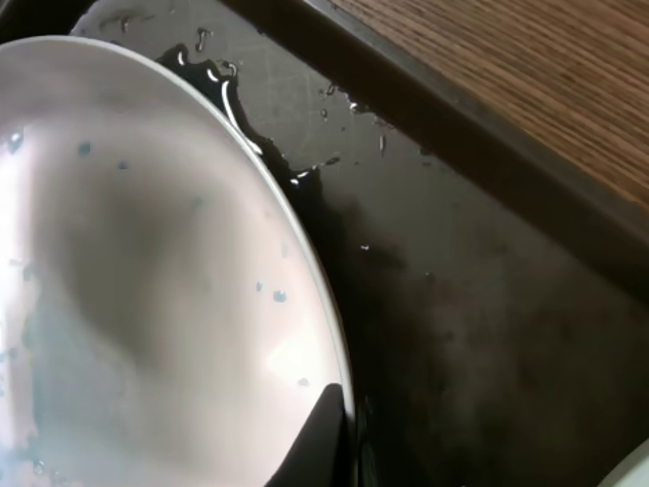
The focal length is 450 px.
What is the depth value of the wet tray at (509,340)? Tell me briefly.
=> Close to 0.121 m.
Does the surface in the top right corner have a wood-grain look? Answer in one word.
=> Yes
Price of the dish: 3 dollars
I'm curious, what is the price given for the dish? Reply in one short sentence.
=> The dish is priced at 3 dollars.
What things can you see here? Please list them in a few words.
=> White dish, dark wet tray, wooden surface, black gripper tip, pale rim in the corner.
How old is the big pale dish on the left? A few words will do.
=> Can't tell from the photo.
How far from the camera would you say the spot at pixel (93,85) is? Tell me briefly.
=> Roughly 0.136 m.
